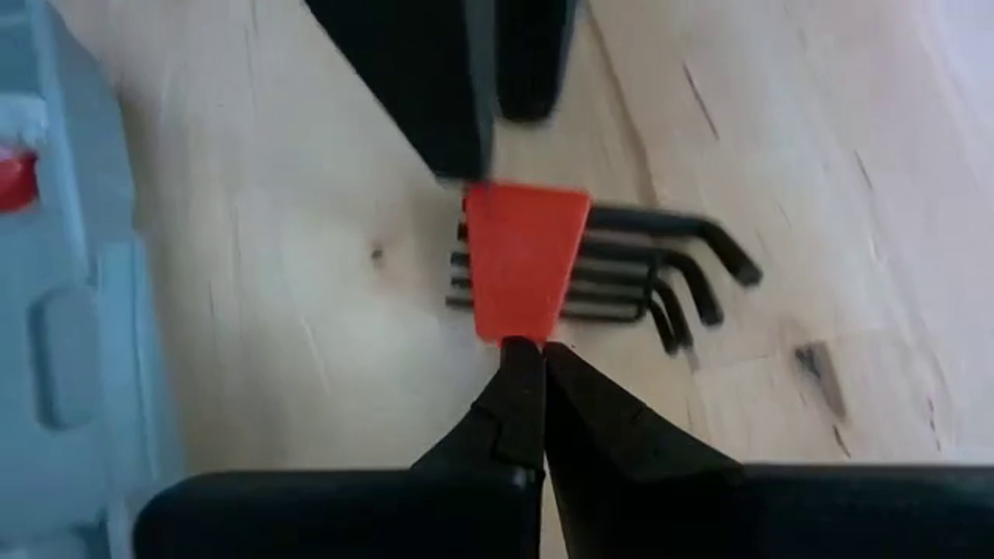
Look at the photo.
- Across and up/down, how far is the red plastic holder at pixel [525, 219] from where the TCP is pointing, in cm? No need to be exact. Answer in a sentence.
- The move is 0 cm to the left and 3 cm up.
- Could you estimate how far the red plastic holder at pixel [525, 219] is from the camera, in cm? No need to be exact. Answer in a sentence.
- It's 11 cm away.
